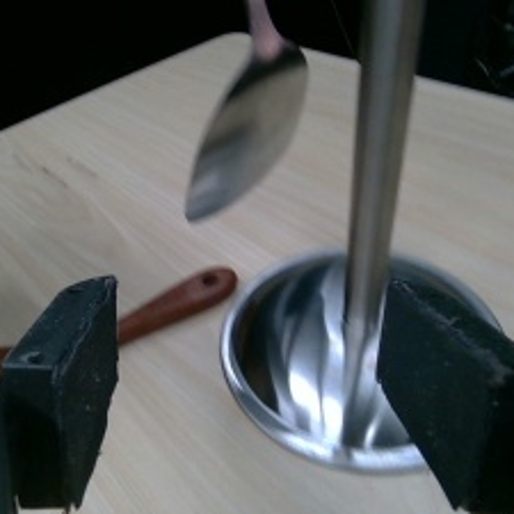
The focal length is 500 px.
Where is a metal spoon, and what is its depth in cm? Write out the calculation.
Pixel: (247, 126)
Opposite edges: (196, 220), (299, 49)
Size in the image = sqrt((299 - 196)^2 + (220 - 49)^2) = 200 px
Real size ≈ 8.4 cm
Distance = focal length * real size / size in the image = 500 * 8.4 / 200 = 21.0 cm
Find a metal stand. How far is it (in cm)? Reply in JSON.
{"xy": [380, 138], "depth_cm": 18.0}
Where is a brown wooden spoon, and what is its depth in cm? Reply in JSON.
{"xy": [174, 302], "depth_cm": 28.9}
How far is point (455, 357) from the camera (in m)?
0.075
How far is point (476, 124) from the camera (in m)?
0.410
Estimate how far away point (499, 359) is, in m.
0.069
